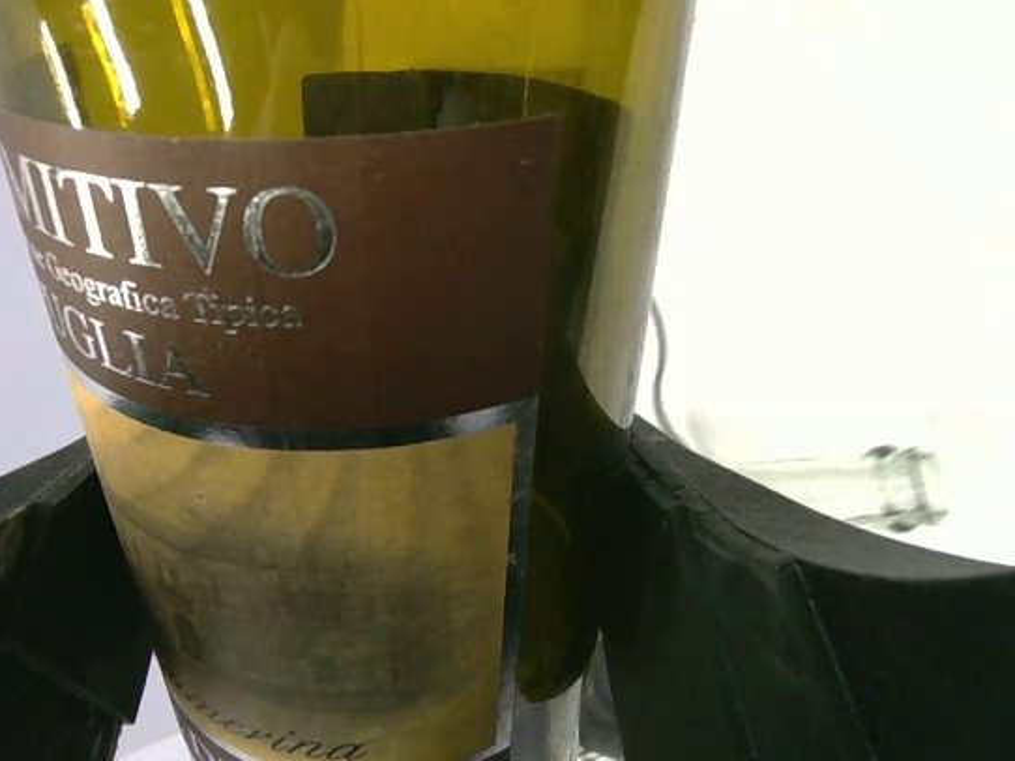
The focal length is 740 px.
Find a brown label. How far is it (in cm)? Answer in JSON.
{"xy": [334, 282], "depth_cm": 6.0}
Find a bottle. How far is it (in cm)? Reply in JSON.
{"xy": [334, 115], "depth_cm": 5.5}
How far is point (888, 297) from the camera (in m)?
0.311
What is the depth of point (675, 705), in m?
0.095
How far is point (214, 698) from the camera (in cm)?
9.1
